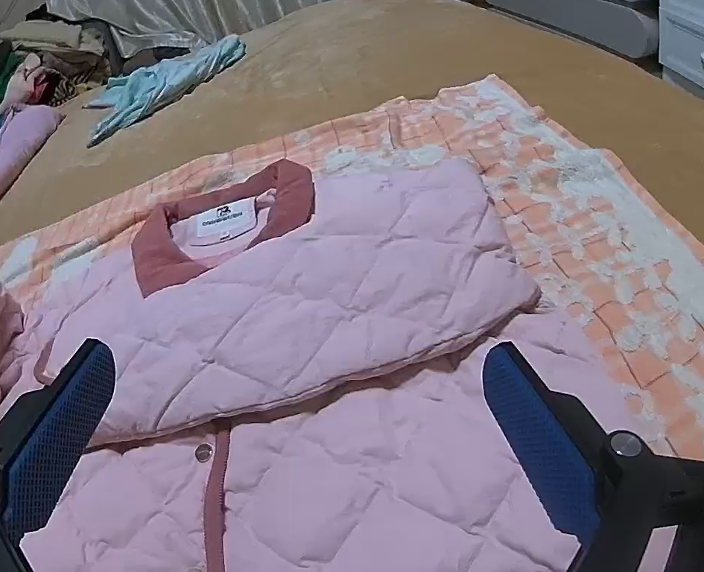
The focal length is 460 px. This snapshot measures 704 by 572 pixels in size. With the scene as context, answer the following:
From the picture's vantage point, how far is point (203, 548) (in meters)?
0.25

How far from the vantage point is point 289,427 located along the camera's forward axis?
0.31m

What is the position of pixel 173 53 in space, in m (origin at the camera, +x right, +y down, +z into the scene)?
(-0.950, -1.244, 2.098)

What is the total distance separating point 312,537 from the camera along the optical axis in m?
0.24

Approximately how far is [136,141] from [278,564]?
921 millimetres

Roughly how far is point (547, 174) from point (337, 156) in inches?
11.00

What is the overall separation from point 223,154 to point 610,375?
0.61m

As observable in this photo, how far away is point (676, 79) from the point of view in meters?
1.09

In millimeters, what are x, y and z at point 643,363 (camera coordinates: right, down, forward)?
(217, 65, 288)

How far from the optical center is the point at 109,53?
6.754 ft

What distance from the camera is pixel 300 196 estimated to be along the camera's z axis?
0.50m

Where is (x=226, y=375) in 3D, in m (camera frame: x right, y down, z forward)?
(-0.089, 0.067, 0.321)

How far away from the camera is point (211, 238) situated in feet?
1.69

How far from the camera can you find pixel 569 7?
52.97 inches

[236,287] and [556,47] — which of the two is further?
[556,47]

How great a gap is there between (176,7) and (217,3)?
0.793 feet

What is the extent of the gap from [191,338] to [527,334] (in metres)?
0.25

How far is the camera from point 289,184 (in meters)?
0.52

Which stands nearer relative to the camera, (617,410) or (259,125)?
(617,410)

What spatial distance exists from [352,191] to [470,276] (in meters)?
0.21

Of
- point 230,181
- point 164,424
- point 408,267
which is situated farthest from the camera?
point 230,181

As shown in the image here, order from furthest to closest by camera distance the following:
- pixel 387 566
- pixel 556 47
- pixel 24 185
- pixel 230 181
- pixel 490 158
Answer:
pixel 24 185
pixel 556 47
pixel 230 181
pixel 490 158
pixel 387 566

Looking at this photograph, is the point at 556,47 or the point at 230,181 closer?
the point at 230,181
